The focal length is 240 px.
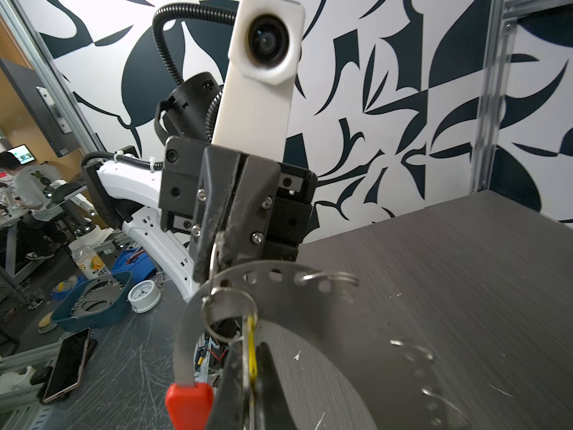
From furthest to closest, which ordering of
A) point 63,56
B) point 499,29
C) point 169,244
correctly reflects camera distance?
point 499,29
point 63,56
point 169,244

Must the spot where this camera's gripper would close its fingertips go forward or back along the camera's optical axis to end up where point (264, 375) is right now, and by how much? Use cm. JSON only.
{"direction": "back", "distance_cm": 2.1}

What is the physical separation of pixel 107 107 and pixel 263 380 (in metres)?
0.736

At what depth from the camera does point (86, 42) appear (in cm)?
49.5

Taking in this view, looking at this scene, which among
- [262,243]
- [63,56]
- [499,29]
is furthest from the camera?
[499,29]

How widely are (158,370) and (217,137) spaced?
0.561m

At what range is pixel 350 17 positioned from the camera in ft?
1.910

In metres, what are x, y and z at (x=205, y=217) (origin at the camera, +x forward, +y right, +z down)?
(0.091, -0.032, 0.001)

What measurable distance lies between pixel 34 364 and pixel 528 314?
1118 millimetres

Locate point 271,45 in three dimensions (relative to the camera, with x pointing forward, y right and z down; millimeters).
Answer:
(118, -8, -77)

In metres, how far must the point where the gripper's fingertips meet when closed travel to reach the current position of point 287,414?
0.037

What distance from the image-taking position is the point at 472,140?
773 millimetres

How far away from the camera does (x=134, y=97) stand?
1.841 feet

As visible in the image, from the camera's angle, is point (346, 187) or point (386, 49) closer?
point (386, 49)

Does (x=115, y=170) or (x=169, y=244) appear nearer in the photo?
(x=115, y=170)

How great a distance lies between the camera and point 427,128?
73.5 centimetres

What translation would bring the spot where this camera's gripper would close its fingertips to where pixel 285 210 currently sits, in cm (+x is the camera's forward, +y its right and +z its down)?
(6.5, 1.4, -5.4)

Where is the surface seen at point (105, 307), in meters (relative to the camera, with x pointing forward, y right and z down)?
(0.604, -0.510, 0.247)

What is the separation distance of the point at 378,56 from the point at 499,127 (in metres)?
0.374

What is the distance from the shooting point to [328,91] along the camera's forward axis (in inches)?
25.35

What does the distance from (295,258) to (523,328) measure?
49.5 centimetres

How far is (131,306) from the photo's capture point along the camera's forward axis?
63.7 centimetres

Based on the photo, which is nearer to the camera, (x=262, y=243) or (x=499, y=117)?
(x=262, y=243)

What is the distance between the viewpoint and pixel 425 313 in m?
0.504

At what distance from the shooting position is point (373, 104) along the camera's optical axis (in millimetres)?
680

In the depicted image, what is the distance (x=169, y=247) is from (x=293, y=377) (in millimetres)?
324

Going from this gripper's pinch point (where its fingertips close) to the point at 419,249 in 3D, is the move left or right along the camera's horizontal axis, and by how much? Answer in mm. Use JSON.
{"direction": "right", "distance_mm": 329}
